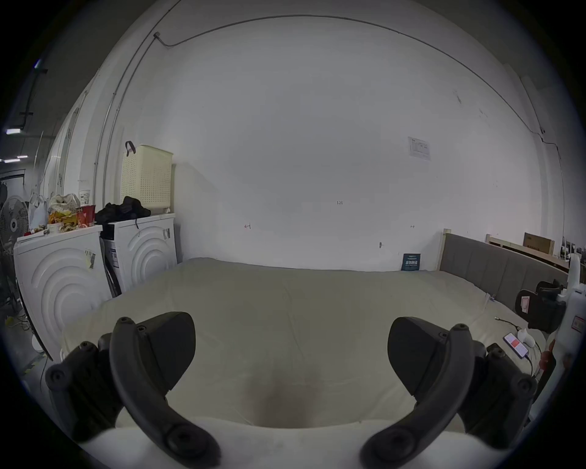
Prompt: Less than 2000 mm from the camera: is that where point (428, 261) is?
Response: yes

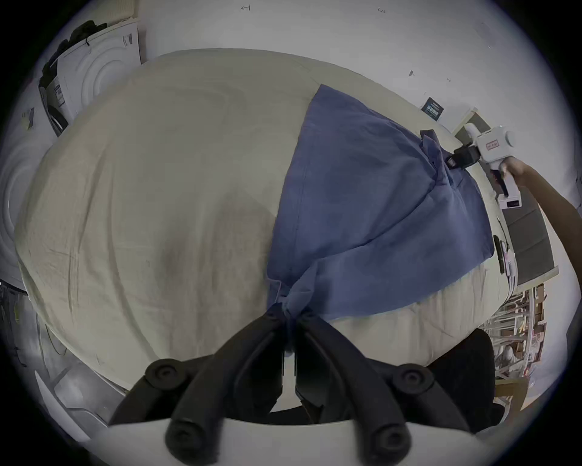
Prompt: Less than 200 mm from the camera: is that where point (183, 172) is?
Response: yes

